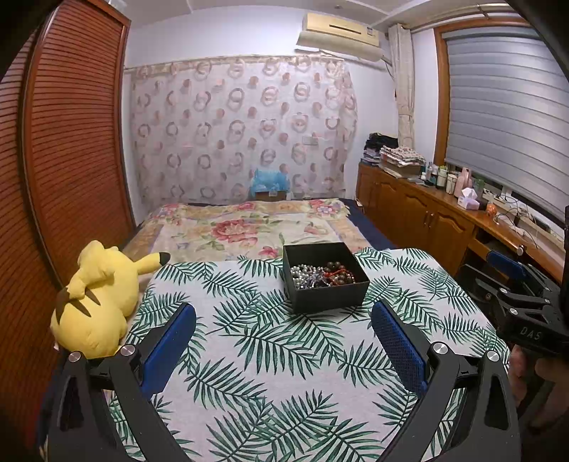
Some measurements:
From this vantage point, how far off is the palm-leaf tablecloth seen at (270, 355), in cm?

Approx. 28.1 cm.

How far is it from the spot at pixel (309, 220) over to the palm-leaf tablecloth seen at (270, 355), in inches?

Approx. 44.4 in.

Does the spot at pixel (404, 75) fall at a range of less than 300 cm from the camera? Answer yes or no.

Yes.

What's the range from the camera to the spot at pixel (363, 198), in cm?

Approx. 223.5 cm.

